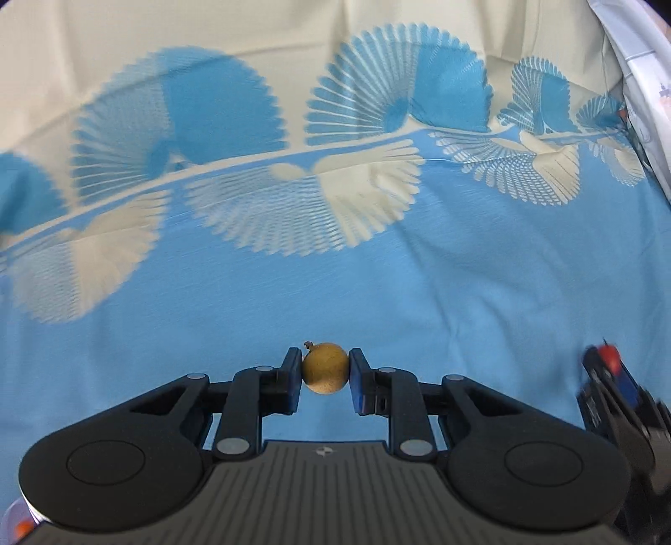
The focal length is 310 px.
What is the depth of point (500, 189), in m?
0.303
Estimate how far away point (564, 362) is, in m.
0.199
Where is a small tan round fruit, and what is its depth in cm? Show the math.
Position in the image: (325, 367)
Edge pixels: (324, 393), (325, 342)
Apparent span = √((325 - 324)² + (393 - 342)²) = 51 px
True span ≈ 2.2 cm
Distance = focal length × true span / apparent span = 310 × 2.2 / 51 = 13.4 cm
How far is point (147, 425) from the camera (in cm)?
6.1
